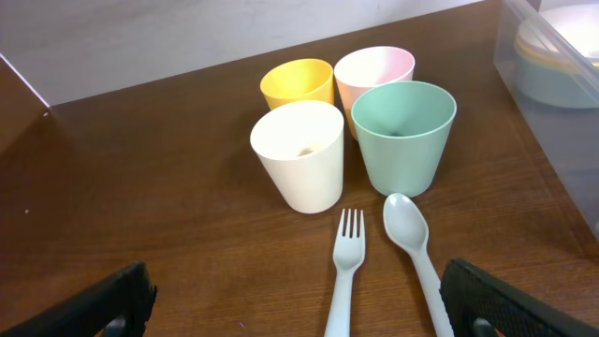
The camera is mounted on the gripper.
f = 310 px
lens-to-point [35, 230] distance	37 cm
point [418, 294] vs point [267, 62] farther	point [267, 62]
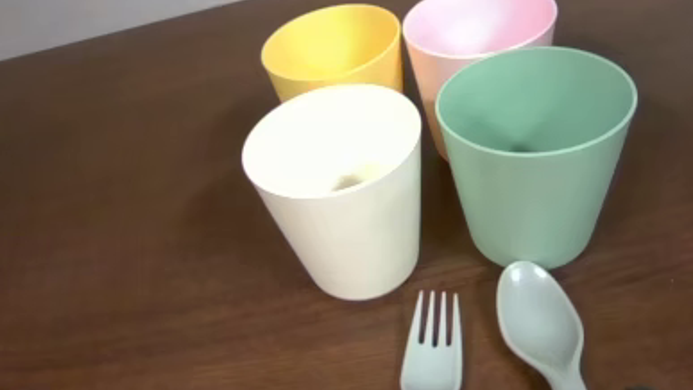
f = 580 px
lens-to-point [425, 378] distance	24 cm
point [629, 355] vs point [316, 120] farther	point [316, 120]
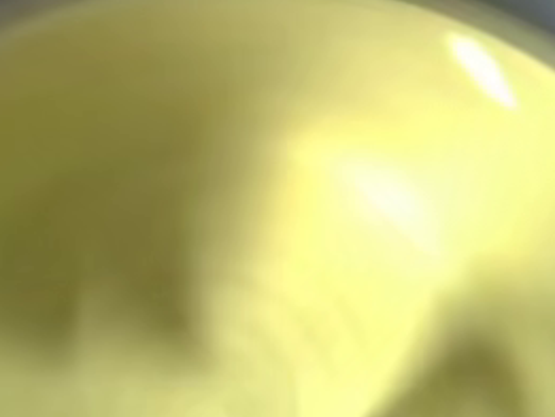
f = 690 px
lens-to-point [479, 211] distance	12 cm
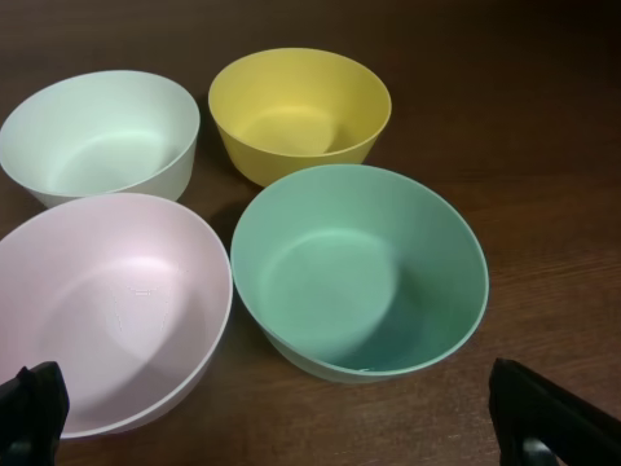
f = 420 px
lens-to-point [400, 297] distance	24 cm
